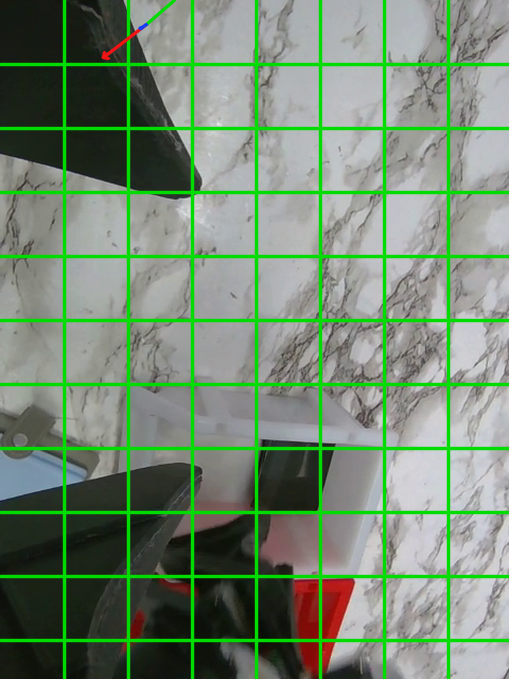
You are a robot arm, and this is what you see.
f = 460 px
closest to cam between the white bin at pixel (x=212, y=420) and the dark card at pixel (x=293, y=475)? white bin
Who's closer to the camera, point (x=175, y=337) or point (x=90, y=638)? point (x=90, y=638)
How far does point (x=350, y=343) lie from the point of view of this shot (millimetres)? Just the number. 371
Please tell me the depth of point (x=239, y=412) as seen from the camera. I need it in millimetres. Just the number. 310
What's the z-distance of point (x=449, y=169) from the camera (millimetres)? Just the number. 351
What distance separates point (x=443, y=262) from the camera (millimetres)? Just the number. 372
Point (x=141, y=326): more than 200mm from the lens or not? Yes
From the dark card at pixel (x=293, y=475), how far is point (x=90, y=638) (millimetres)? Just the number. 324
